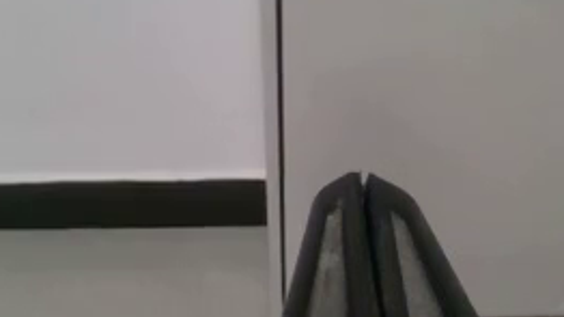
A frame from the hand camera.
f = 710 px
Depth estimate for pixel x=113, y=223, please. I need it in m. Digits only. 0.981
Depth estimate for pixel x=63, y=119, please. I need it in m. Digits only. 0.898
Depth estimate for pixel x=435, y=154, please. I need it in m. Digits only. 0.548
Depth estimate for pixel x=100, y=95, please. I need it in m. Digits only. 0.877
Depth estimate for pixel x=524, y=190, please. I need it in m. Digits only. 0.575
